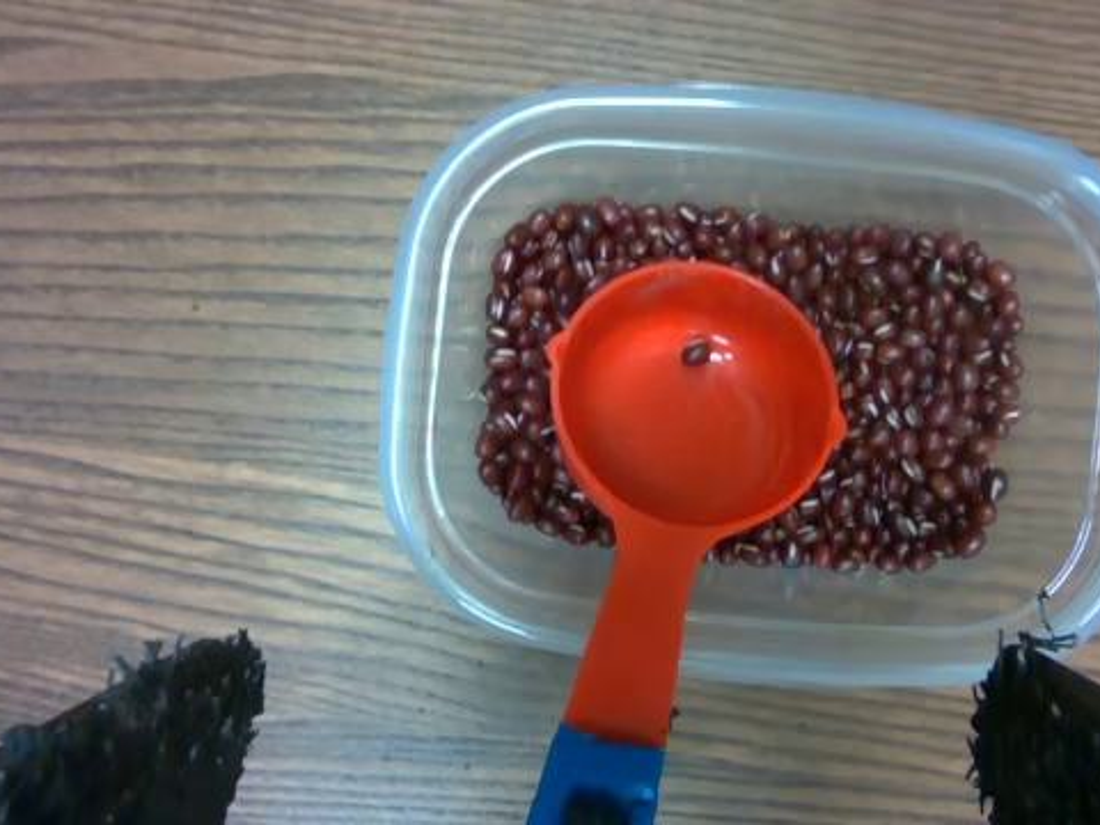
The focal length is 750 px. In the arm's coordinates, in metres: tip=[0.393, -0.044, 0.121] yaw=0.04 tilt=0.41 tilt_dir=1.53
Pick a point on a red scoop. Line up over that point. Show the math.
Red scoop: at (697, 413)
Where the gripper would land: (618, 579)
Error right in the image ~ 0.019 m
Error up in the image ~ 0.033 m
Image right, in the arm's axes = (cos(yaw), sin(yaw)) = (cos(0.04), sin(0.04)) = (0.999, 0.040)
Image up, in the arm's axes = (-sin(yaw), cos(yaw)) = (-0.040, 0.999)
Move = error right * image right + error up * image up = 0.019 * (0.999, 0.040) + 0.033 * (-0.040, 0.999) = (0.018, 0.034) m
Goal = tip + move = (0.393, -0.044) + (0.018, 0.034) = (0.411, -0.010) m
Length of the move = sqrt(0.018**2 + 0.034**2) = 0.038 m
Lined up already (within 0.02 m)? 0.038 >= 0.02, so no
